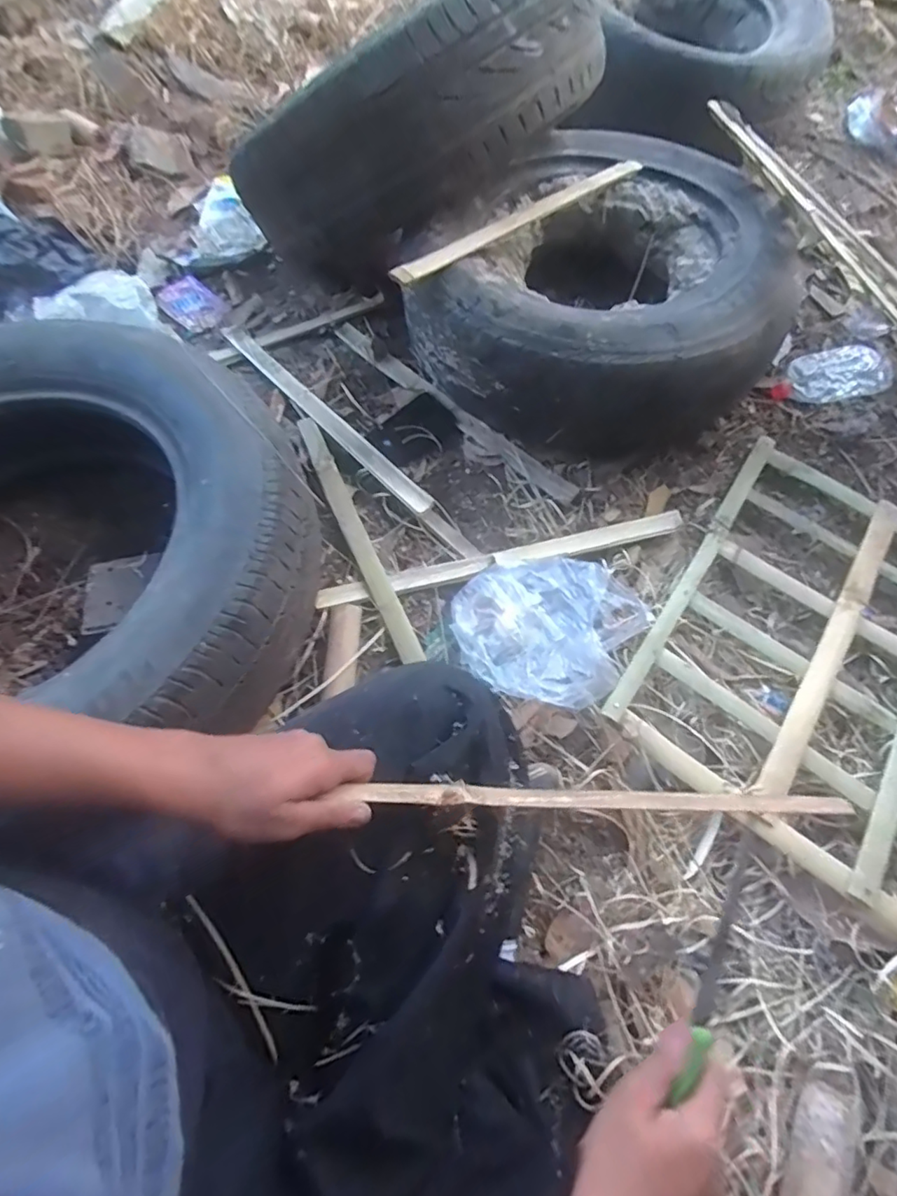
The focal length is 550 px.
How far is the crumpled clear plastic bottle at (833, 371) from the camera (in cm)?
90.4
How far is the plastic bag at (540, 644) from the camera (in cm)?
66.1
